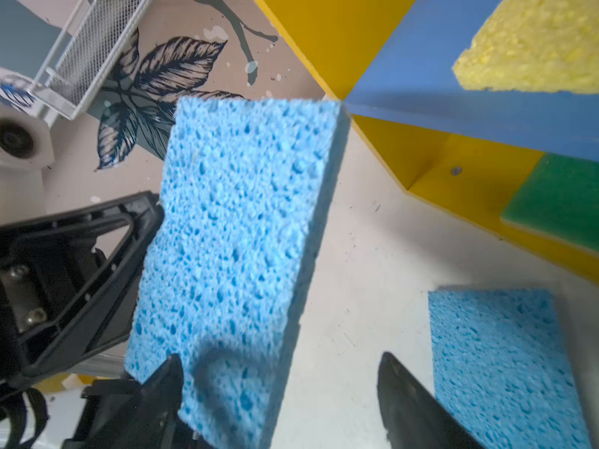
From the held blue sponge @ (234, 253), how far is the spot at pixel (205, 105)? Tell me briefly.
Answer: About 6.0 centimetres.
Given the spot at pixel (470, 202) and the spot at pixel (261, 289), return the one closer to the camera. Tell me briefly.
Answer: The spot at pixel (261, 289), it seems.
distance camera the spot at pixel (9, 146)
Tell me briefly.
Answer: I'd estimate 12.8 centimetres.
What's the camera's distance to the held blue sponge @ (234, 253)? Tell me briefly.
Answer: Roughly 9.6 centimetres from the viewpoint.
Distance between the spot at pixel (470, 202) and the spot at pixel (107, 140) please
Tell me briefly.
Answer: Best guess: 56.3 centimetres.
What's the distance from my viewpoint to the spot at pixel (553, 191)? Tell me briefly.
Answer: Its depth is about 19.0 centimetres.
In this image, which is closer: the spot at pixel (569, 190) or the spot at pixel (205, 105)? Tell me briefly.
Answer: The spot at pixel (205, 105) is closest.
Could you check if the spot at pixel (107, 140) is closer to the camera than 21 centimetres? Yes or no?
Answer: No
